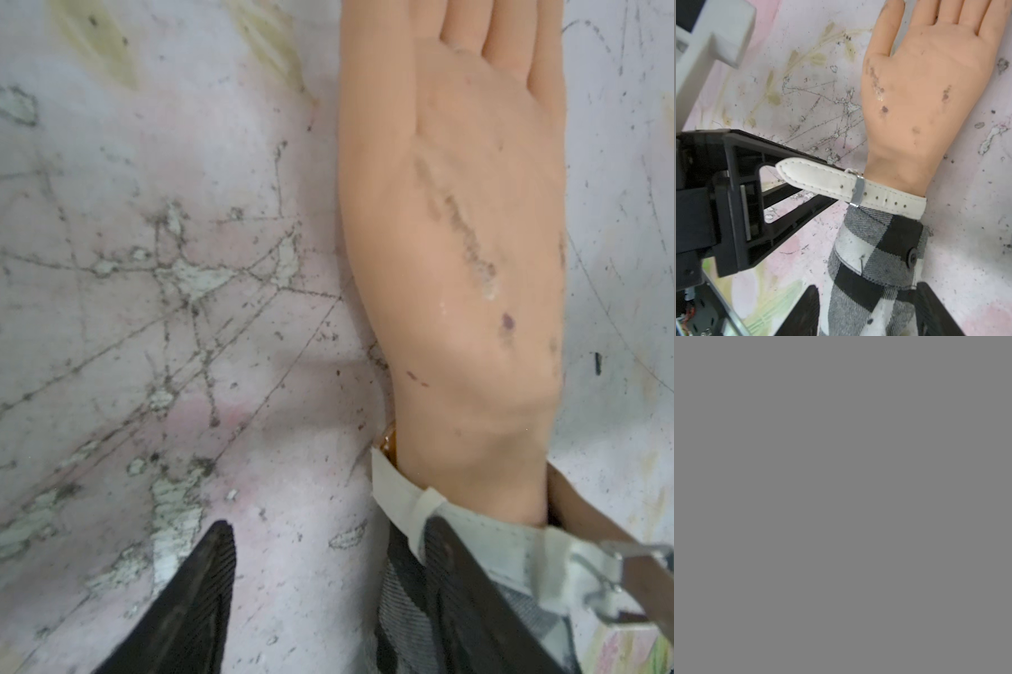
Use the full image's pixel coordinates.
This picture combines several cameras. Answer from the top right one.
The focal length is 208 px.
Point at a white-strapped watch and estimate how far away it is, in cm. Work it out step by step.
Position in the image: (878, 196)
Opposite edges: (776, 163), (924, 210)
Span in pixels = sqrt((924 - 776)^2 + (210 - 163)^2) = 155 px
Real span ≈ 9.5 cm
Distance from the camera = focal length * real span / span in pixels = 208 * 9.5 / 155 = 12.7 cm
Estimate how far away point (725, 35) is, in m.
0.109
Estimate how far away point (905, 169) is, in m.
0.134
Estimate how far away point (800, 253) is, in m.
0.230
